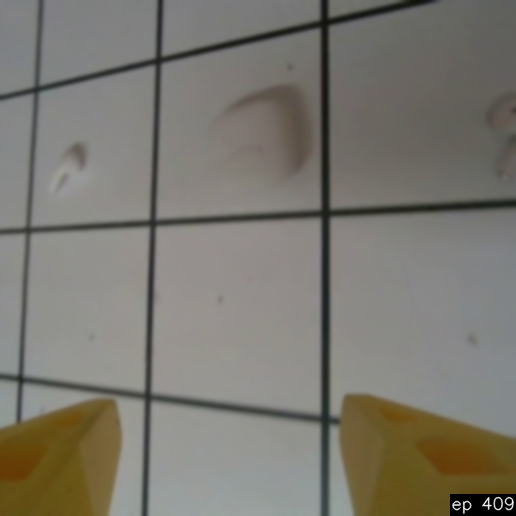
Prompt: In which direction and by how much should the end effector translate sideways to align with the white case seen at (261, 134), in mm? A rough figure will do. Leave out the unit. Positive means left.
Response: -19

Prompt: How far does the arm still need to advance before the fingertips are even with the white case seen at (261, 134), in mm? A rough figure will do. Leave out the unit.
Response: 164

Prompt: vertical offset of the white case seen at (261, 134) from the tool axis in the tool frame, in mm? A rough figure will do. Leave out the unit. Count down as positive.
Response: -32

